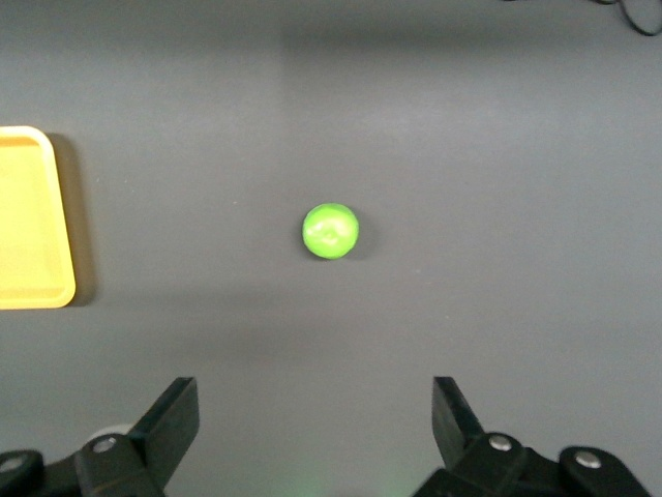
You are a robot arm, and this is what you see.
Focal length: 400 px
Tell me the distance between the camera and the surface at (347, 275). I need it in m. Reply in plain English.
The camera is 0.615m from the surface at (347, 275).
Could you estimate how far the surface at (424, 371) is from the camera? I need it in m. Reply in plain English.
I'd say 0.643m.
Distance of the surface at (3, 238) from the lens? I need it in m. Reply in plain English.
Looks like 0.614m.
